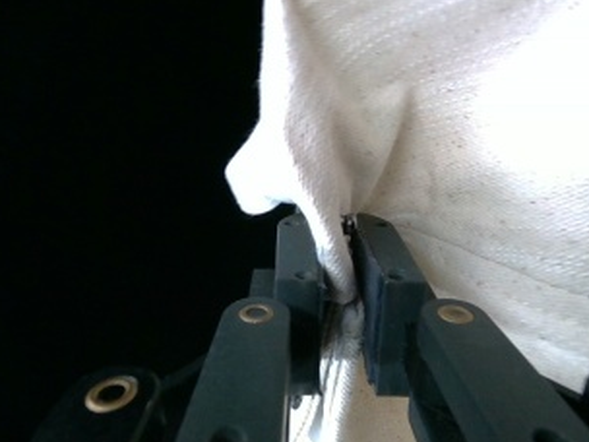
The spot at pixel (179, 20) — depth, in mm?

854 millimetres

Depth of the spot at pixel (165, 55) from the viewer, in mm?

885 millimetres

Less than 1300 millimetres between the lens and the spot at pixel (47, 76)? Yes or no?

yes

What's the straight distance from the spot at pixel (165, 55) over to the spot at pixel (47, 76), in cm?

23.8 centimetres

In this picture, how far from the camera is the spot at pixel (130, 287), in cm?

103.4 centimetres

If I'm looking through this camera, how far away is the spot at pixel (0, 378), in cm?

92.1 centimetres

